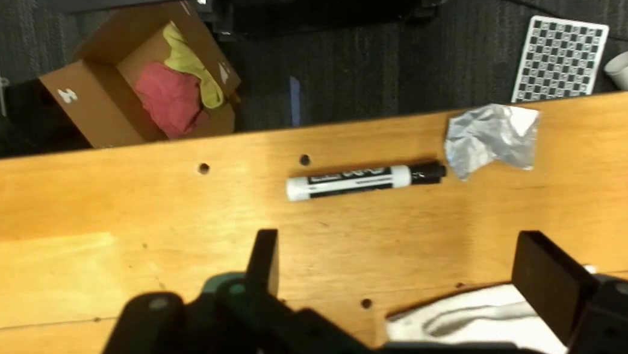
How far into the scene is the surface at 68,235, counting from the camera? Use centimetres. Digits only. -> 36.0
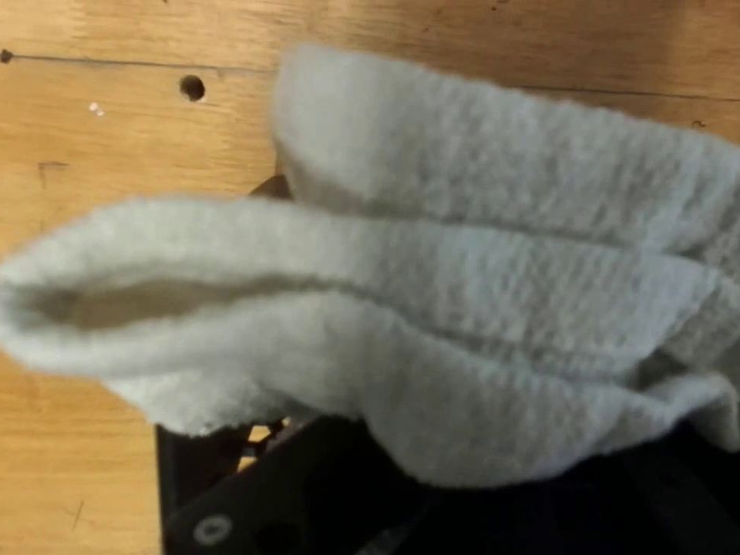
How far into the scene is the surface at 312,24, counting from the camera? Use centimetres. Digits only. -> 21.2
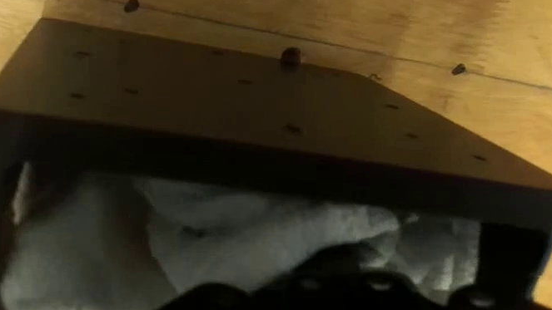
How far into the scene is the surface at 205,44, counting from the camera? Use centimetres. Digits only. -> 25.1
